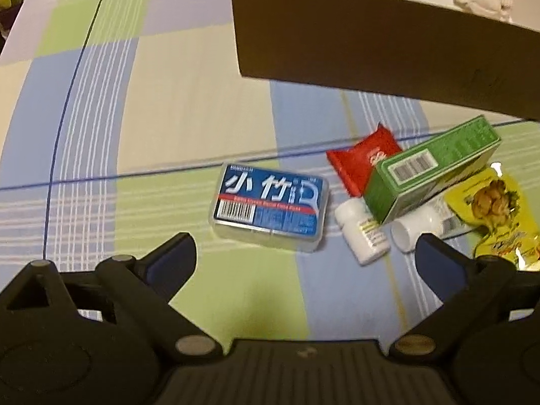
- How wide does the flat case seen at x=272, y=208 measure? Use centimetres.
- The real-world width of the flat case seen at x=272, y=208 is close to 5.6 centimetres.
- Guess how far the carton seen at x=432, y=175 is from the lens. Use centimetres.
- The range from the camera to the carton seen at x=432, y=175 is 26.2 centimetres.
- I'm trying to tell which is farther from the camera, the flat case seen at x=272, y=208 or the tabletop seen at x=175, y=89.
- Comparing the flat case seen at x=272, y=208 with the tabletop seen at x=175, y=89, the object at greater depth is the tabletop.
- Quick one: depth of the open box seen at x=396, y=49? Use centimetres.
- The open box seen at x=396, y=49 sits 30.6 centimetres from the camera.
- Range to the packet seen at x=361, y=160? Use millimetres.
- The packet seen at x=361, y=160 has a depth from the camera of 308 millimetres.
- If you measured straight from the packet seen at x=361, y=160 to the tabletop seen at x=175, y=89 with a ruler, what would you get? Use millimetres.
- Measured point to point, the packet seen at x=361, y=160 and the tabletop seen at x=175, y=89 are 190 millimetres apart.
